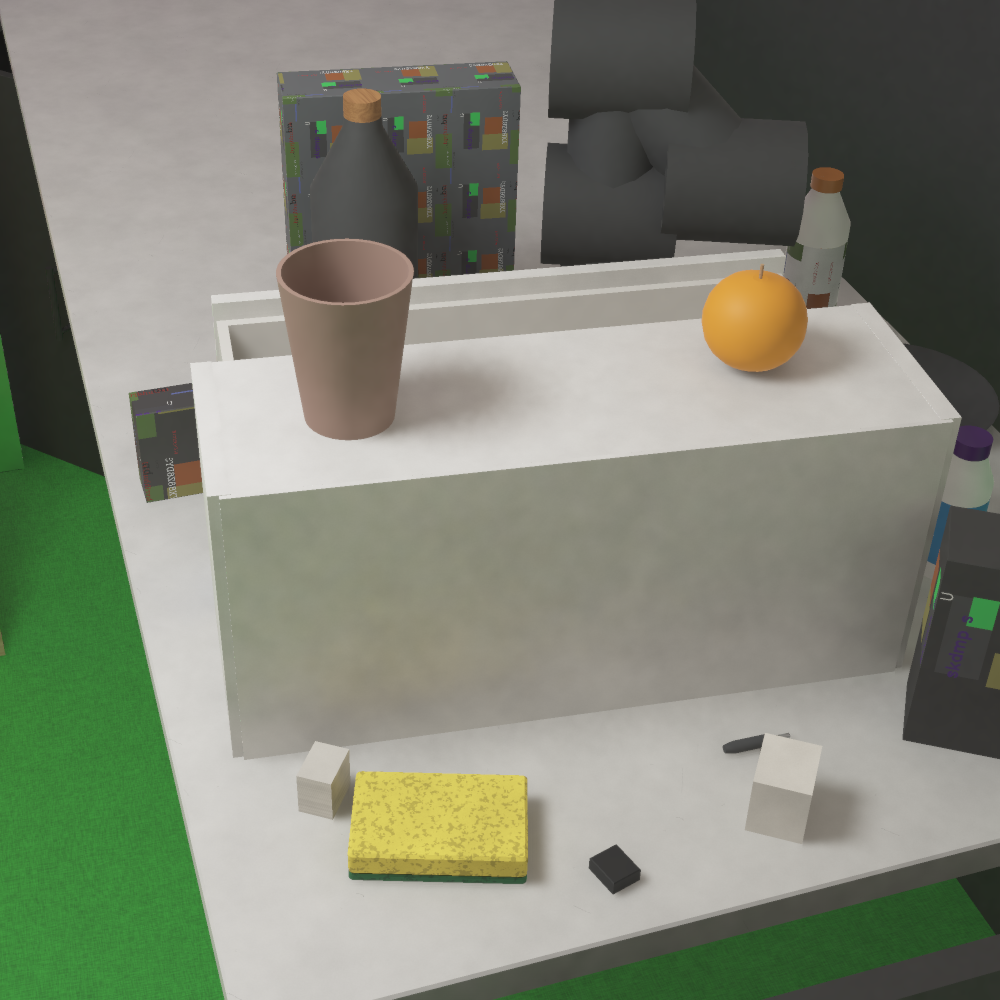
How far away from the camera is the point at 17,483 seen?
2.626 m

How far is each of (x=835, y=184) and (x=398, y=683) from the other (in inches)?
27.89

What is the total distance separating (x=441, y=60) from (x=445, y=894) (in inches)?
55.14

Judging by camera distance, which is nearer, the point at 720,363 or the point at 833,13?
the point at 720,363

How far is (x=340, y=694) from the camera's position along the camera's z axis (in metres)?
1.096

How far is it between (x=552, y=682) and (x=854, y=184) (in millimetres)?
1061

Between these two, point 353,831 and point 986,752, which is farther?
point 986,752

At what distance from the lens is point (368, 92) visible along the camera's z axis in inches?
49.95

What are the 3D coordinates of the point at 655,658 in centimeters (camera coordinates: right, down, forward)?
(11.0, 11.3, 114.2)

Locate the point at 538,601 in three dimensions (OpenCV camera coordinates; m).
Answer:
(0.026, 0.068, 1.085)

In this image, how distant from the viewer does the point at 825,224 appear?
153.1 centimetres

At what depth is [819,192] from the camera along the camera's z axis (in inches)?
60.12

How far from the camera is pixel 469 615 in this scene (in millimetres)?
1079

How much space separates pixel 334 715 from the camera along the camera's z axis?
1.107 metres

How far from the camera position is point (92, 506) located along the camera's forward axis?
8.473 ft

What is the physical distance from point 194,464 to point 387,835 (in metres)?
0.434

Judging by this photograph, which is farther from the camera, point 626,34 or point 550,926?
point 626,34

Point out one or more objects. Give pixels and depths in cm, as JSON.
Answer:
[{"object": "block", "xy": [323, 780], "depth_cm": 105.4}]
